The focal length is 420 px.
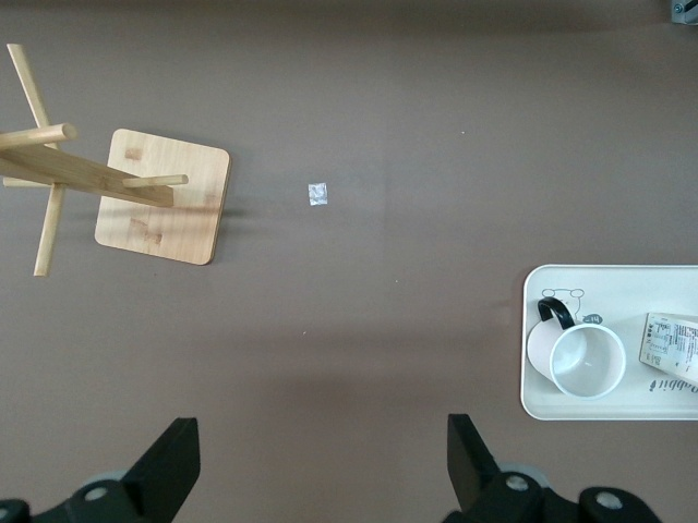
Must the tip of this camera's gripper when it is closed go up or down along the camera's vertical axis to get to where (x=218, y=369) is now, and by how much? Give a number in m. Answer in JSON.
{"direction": "down", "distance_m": 0.083}

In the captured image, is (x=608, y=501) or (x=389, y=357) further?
(x=389, y=357)

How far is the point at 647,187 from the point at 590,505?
63.0 centimetres

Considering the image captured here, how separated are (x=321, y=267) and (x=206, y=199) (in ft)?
0.59

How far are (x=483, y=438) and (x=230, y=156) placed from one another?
20.94 inches

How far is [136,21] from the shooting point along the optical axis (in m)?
0.57

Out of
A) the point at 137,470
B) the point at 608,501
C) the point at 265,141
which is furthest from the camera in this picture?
the point at 265,141

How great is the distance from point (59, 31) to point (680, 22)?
33.10 inches

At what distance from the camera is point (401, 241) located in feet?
1.92

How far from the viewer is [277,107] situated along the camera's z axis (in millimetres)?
575

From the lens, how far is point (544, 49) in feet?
1.89

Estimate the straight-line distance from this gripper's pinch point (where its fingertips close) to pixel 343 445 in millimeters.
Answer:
474

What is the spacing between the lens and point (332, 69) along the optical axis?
573mm

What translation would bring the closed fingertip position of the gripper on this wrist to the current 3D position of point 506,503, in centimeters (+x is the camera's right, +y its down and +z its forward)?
(4.6, -0.8, -6.8)

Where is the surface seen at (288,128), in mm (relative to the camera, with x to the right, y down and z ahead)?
(-87, -189, 576)

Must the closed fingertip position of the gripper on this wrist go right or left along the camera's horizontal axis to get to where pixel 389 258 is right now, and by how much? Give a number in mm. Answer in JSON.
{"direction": "right", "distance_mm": 62}

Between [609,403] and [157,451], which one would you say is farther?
[609,403]

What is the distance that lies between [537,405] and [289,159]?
490 mm

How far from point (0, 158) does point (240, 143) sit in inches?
12.68

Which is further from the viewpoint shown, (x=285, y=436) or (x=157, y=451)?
(x=285, y=436)

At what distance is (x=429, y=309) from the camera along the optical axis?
590 mm

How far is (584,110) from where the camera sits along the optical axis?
1.902 feet

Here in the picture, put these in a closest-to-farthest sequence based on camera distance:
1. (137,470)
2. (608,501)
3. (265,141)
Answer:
(608,501)
(137,470)
(265,141)

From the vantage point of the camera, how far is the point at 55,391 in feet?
1.93

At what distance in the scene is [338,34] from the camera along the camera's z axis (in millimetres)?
571

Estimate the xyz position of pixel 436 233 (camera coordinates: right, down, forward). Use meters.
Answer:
(0.117, -0.045, 0.586)

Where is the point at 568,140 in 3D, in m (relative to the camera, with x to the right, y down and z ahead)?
(0.300, -0.175, 0.582)
